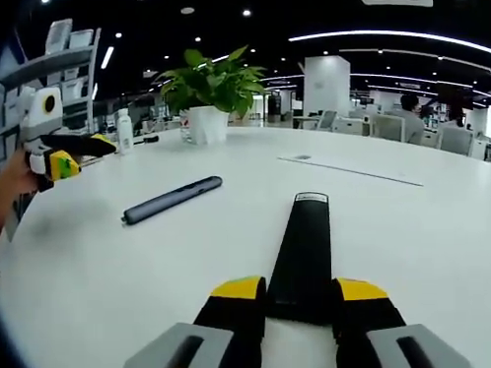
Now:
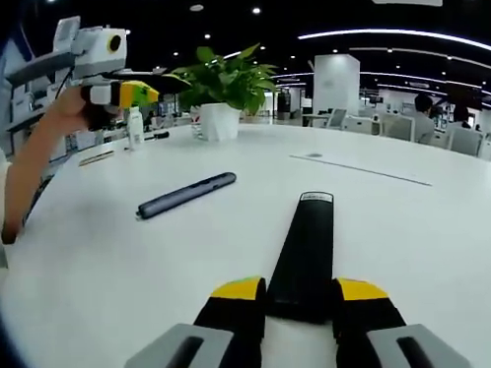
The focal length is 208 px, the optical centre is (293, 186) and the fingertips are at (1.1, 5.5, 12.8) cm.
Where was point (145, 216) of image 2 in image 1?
[131, 222]
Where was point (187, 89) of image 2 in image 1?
[176, 92]
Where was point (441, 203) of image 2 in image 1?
[433, 203]
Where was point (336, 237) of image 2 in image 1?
[333, 237]
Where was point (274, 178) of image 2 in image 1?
[263, 181]
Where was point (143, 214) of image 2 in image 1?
[128, 220]
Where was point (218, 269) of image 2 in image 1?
[209, 269]
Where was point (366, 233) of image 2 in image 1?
[358, 235]
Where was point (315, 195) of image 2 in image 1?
[310, 195]
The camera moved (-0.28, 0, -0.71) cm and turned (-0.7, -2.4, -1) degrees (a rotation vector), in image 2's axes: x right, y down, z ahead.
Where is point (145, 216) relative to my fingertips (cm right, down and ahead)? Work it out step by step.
Same point in image 1: (131, 222)
Lens distortion: too large to triangulate
Estimated depth ≈ 18.5 cm
Right of the camera ≈ -16.3 cm
Down from the camera ≈ 3.3 cm
Offset = (right, down, depth) − fingertips = (-16.3, 3.3, 18.5) − (1.1, 5.5, 12.8) = (-17.4, -2.2, 5.7) cm
Between the fingers? no
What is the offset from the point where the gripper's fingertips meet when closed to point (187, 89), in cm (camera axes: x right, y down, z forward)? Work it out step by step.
Same point in image 1: (176, 92)
Lens distortion: too large to triangulate
Estimated depth ≈ 22.1 cm
Right of the camera ≈ -13.6 cm
Down from the camera ≈ -12.7 cm
Offset = (right, down, depth) − fingertips = (-13.6, -12.7, 22.1) − (1.1, 5.5, 12.8) = (-14.7, -18.2, 9.3) cm
Between the fingers? no
